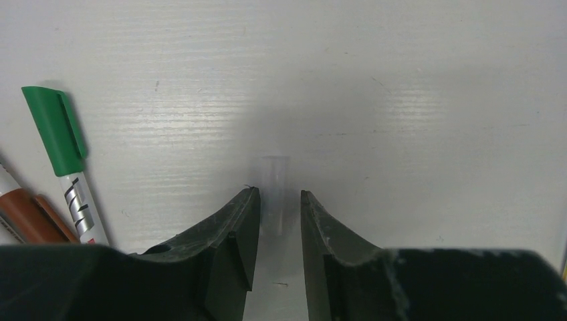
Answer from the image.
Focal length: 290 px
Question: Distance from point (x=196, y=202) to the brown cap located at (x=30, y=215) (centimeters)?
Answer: Around 7.4cm.

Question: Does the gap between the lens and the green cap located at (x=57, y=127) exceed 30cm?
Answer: no

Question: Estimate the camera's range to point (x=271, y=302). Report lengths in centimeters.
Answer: The depth is 16.0cm.

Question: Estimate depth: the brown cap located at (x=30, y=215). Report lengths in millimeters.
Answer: Looks like 133mm.

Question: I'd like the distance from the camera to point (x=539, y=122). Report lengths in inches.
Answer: It's roughly 6.5in from the lens.

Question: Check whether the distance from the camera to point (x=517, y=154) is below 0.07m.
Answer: no

